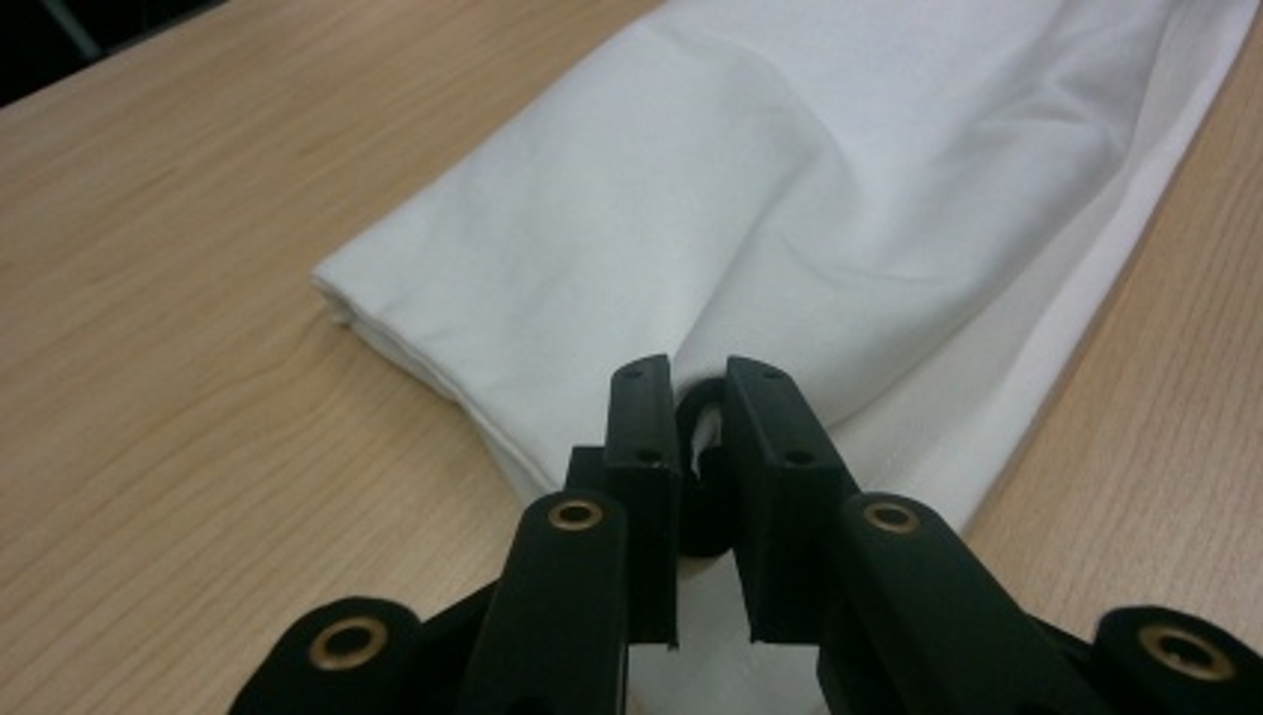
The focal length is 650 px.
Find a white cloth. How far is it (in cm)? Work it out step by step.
Position in the image: (823, 186)
Edges: (323, 262), (1121, 262)
Size in pixels = 1121 − 323 = 798 px
True size ≈ 22.3 cm
Depth = focal length × true size / size in pixels = 650 × 22.3 / 798 = 18.2 cm
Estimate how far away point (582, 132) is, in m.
0.217
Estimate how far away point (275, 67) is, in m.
0.346
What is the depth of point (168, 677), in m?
0.134
